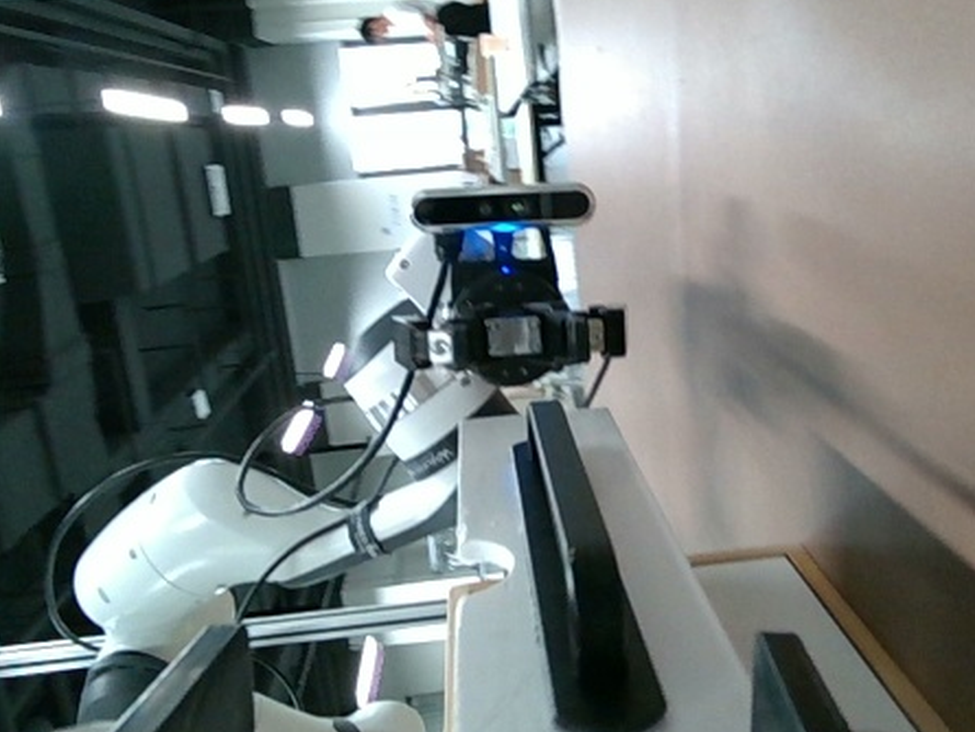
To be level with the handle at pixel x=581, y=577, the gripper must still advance 4 inches.
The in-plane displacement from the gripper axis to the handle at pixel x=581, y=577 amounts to 1 inch to the right and 1 inch down.
